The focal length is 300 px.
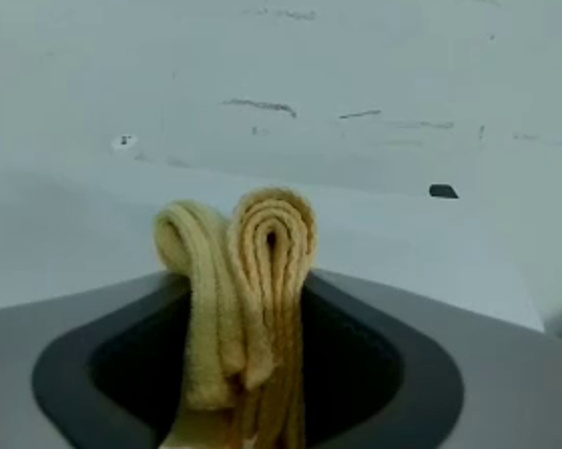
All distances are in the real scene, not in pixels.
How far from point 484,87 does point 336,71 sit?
0.499 ft

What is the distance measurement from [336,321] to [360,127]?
0.828 feet

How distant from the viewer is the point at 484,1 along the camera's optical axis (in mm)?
192

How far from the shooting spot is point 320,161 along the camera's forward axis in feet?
1.106

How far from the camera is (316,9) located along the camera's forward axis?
0.222 meters

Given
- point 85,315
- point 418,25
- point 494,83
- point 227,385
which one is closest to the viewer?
point 85,315

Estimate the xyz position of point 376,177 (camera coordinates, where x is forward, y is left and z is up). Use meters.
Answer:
(0.341, -0.110, 0.050)

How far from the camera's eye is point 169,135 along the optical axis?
34.4 cm

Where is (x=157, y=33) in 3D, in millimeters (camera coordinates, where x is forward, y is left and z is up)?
(254, 130, 193)

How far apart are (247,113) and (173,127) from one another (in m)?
0.098

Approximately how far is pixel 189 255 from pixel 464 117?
30.2 centimetres

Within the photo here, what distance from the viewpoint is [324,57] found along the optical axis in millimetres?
253

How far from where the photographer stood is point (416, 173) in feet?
1.082

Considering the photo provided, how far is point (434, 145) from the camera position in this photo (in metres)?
0.302

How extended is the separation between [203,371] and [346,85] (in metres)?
0.266

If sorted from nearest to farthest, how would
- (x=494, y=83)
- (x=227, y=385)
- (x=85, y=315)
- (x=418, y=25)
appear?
1. (x=85, y=315)
2. (x=227, y=385)
3. (x=418, y=25)
4. (x=494, y=83)

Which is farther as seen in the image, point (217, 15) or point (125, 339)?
point (217, 15)

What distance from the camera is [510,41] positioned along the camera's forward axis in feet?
0.698

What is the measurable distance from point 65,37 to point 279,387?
0.412 m

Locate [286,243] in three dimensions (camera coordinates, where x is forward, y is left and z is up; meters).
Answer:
(0.104, -0.002, -0.006)

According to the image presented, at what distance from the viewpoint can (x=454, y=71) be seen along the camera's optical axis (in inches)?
9.57
